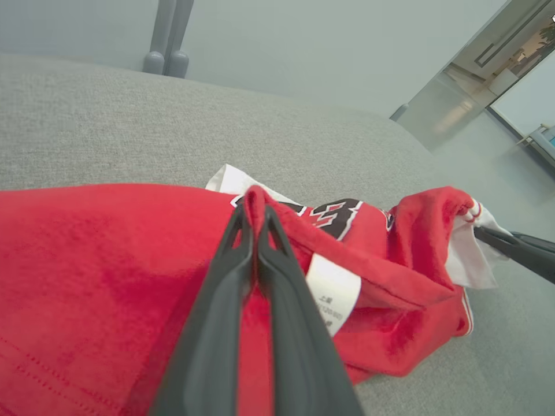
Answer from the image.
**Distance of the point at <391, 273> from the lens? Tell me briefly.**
The depth is 15.1 cm.

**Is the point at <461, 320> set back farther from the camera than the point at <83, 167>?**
yes

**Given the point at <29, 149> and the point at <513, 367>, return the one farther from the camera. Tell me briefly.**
The point at <513, 367>, I'd say.

